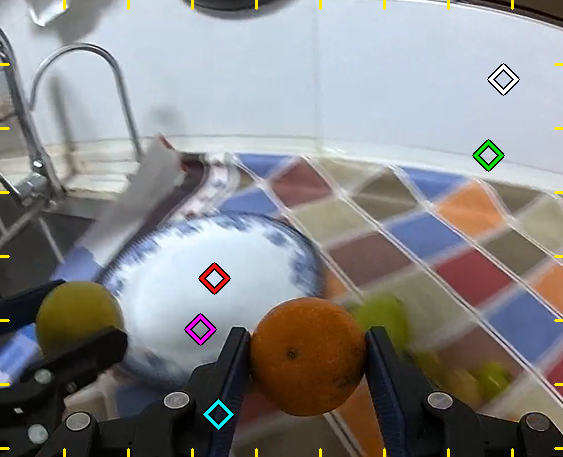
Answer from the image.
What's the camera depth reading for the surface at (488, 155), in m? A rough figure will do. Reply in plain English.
Somewhere near 0.36 metres.
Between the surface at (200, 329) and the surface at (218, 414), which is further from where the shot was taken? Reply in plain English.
I think the surface at (200, 329).
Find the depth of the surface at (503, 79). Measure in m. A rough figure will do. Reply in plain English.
0.30 metres.
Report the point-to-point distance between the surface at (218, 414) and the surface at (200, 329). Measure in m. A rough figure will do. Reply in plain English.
0.21 metres
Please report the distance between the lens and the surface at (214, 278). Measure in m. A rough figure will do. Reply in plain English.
Close to 0.32 metres.
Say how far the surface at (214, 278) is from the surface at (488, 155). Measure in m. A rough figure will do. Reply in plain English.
~0.35 metres
